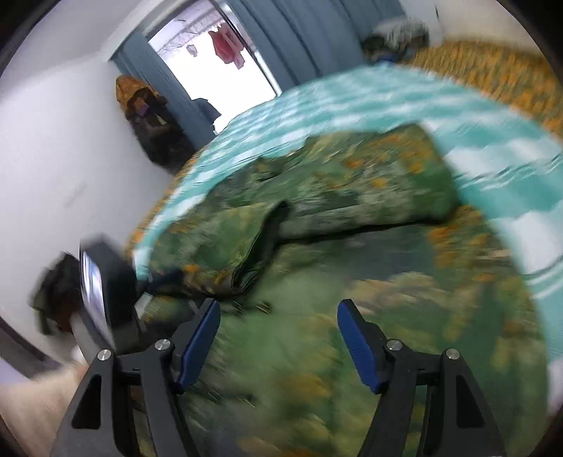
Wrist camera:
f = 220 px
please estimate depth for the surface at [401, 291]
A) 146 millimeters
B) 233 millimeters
A

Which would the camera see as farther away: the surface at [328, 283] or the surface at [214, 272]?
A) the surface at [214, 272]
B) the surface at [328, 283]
A

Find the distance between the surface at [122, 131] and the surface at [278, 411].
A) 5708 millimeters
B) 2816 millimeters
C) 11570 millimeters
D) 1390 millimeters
B

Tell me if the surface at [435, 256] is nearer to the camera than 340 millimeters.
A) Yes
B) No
A

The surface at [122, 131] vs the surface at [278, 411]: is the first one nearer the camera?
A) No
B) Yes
A

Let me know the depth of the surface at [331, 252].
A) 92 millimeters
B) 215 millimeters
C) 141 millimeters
B

